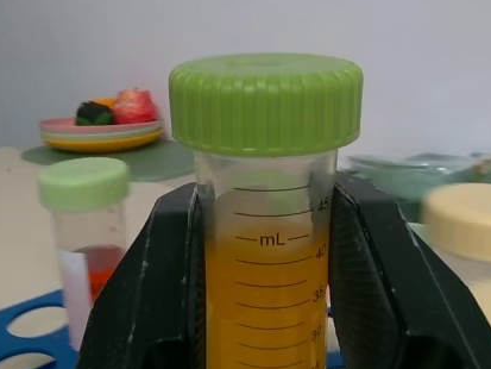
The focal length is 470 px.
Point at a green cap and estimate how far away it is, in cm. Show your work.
Location: (82, 183)
Opposite edges: (40, 188), (128, 180)
Span in pixels = sqrt((128 - 40)^2 + (188 - 180)^2) = 88 px
Physical span ≈ 3.3 cm
Depth = focal length * physical span / span in pixels = 470 * 3.3 / 88 = 17.6 cm
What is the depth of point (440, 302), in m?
0.06
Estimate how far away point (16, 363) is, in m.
0.20
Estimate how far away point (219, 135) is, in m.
0.07
